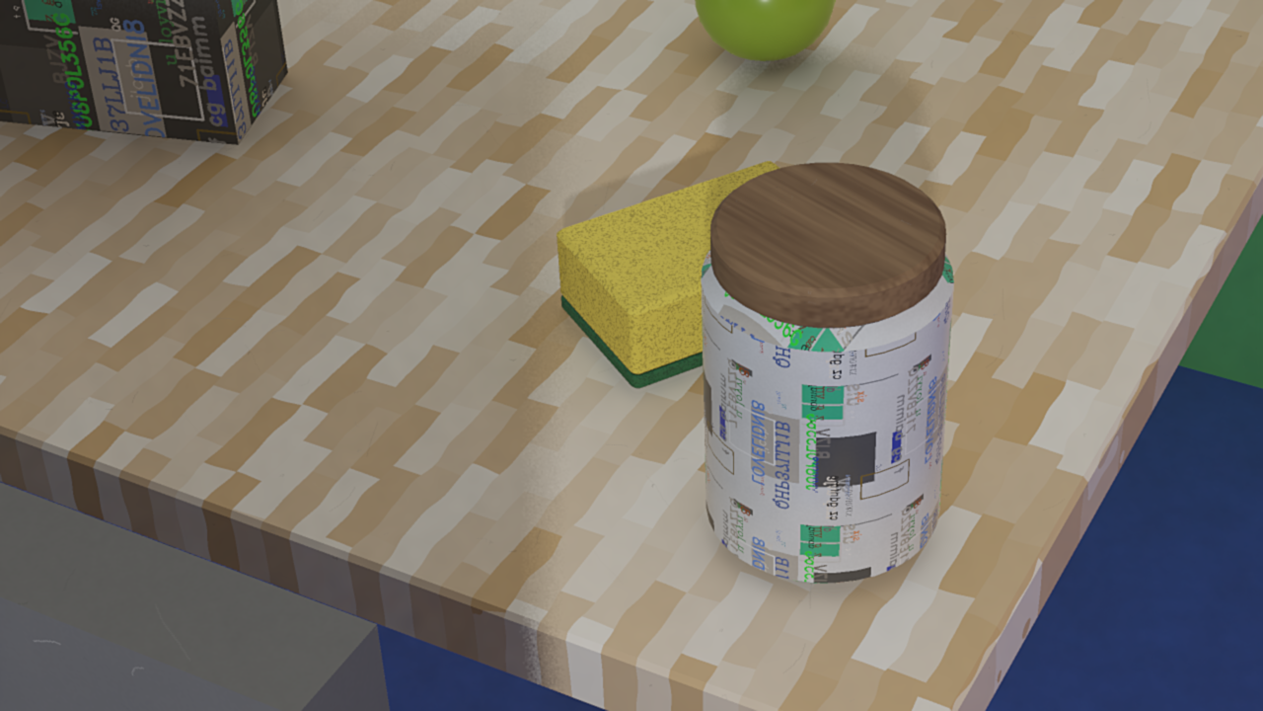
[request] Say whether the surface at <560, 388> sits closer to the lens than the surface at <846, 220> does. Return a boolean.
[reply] False
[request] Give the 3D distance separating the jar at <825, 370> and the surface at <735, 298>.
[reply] 3.6 centimeters or so.
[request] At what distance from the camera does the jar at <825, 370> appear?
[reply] Somewhere near 68.4 centimeters.
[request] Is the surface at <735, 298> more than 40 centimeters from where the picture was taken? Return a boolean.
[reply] True
